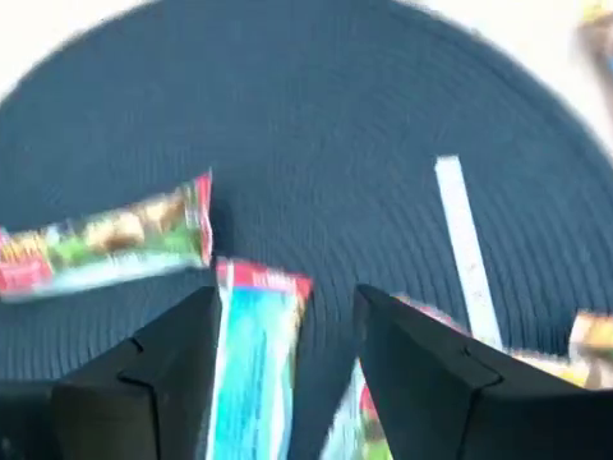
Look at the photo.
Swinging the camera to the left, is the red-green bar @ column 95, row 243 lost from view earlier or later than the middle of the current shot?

later

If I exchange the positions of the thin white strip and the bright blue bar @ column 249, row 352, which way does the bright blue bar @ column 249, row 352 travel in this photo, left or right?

right

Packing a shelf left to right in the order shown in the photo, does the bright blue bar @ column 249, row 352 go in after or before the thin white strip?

before

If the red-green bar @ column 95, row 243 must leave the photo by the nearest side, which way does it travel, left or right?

left

